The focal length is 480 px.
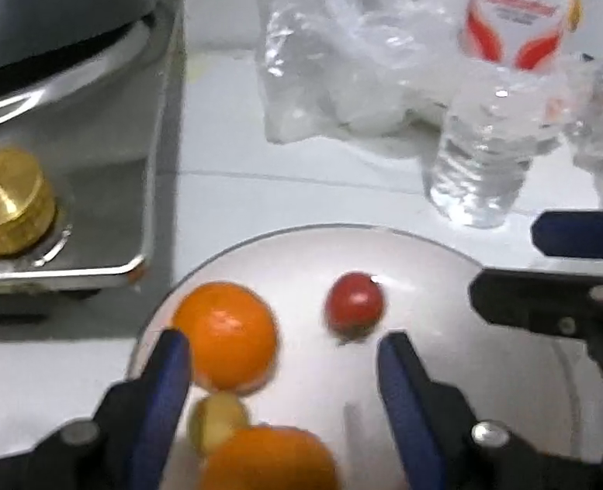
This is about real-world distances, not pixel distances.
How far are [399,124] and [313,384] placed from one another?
0.246m

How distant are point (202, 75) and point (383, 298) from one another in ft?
1.161

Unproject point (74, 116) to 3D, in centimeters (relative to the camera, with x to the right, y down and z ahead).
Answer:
(-11.8, -6.6, 22.1)

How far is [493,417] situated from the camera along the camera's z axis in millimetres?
187

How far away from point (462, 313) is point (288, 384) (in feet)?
0.298

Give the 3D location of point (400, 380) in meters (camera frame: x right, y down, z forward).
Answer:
(0.022, 0.030, 0.102)

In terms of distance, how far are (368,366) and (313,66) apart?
0.728ft

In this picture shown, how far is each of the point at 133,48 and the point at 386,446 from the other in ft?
0.926

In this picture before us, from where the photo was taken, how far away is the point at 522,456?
7.0cm

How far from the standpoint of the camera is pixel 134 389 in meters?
0.092

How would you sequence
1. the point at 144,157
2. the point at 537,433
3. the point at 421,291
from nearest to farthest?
the point at 537,433
the point at 144,157
the point at 421,291

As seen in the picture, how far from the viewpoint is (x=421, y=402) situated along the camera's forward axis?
3.49 inches

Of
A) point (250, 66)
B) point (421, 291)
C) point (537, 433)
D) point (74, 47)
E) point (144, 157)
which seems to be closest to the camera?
point (537, 433)

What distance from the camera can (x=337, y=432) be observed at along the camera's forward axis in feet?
0.599

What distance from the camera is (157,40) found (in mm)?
314

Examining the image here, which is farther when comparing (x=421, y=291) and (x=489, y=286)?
(x=421, y=291)

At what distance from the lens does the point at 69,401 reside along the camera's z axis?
18.9cm

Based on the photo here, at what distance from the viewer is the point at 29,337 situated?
211 mm

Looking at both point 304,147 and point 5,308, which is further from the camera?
point 304,147

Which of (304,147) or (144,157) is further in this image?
(304,147)

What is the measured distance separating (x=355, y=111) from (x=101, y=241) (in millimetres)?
245

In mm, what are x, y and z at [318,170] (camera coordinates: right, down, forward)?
(12, -54, 341)

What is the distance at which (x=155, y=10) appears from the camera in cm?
39.1
